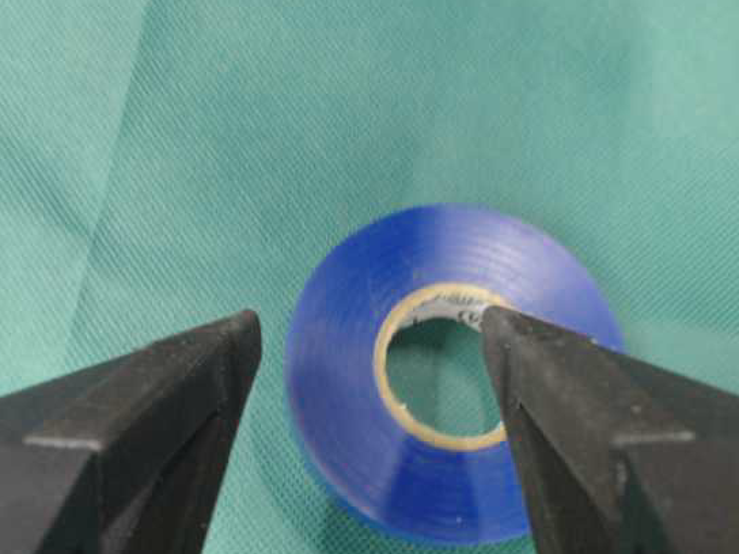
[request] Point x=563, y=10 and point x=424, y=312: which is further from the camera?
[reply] Point x=563, y=10
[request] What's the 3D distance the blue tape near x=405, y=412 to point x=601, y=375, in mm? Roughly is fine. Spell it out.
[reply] Seventy-seven millimetres
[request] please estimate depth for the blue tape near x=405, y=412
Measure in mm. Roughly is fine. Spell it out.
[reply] One hundred eighty-two millimetres
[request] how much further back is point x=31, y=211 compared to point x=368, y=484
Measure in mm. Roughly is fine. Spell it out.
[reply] Thirty-seven millimetres
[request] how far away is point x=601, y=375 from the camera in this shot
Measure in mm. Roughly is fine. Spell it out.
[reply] One hundred ten millimetres
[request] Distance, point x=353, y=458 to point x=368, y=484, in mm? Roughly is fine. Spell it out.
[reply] Six millimetres
